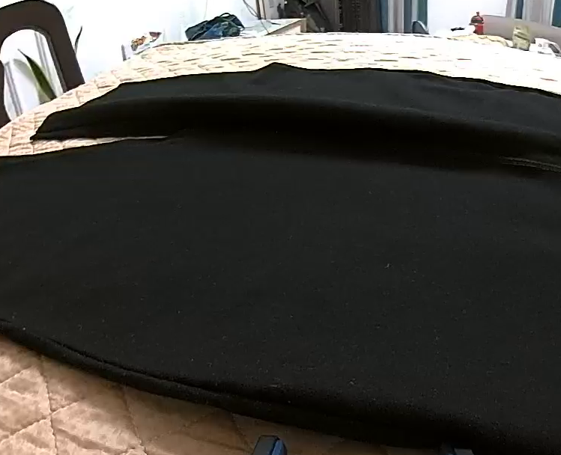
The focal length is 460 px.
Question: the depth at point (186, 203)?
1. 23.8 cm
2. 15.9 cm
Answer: 1.

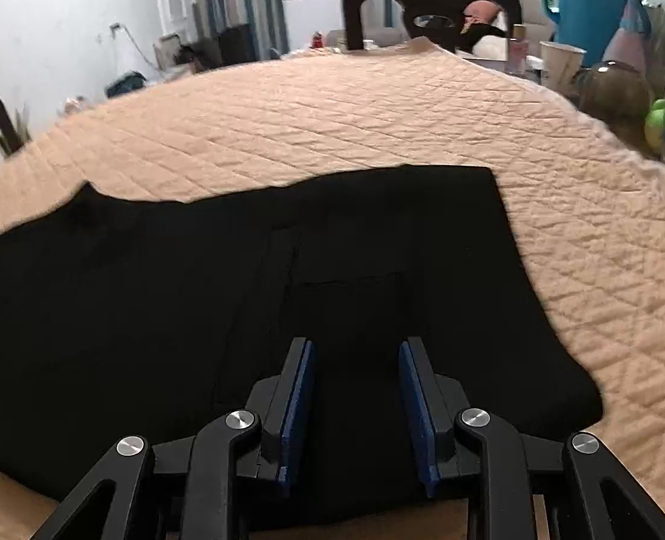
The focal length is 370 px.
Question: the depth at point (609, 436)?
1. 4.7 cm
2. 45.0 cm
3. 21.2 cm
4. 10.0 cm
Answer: 4.

